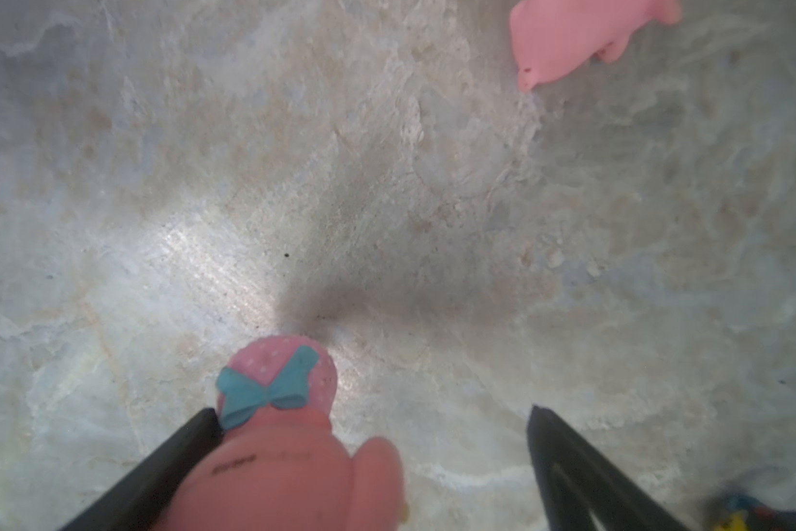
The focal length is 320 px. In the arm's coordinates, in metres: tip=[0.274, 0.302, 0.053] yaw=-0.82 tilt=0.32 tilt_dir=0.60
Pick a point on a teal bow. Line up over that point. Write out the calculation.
Teal bow: at (293, 388)
Where the gripper would land: (381, 426)
Gap right in the picture ≈ -0.024 m
Gap up in the picture ≈ 0.014 m
Picture right, in the arm's axes = (cos(yaw), sin(yaw)) = (cos(-0.82), sin(-0.82)) = (0.682, -0.731)
Picture up, in the arm's axes = (-sin(yaw), cos(yaw)) = (0.731, 0.682)
Move = gap right × picture right + gap up × picture up = -0.024 × (0.682, -0.731) + 0.014 × (0.731, 0.682) = (-0.006, 0.027) m
Target = tip + move = (0.274, 0.302) + (-0.006, 0.027) = (0.268, 0.329) m
Length of the move = √((-0.006)² + 0.027²) = 0.028 m
Already lined up (within 0.02 m)? 0.028 ≥ 0.02, so no
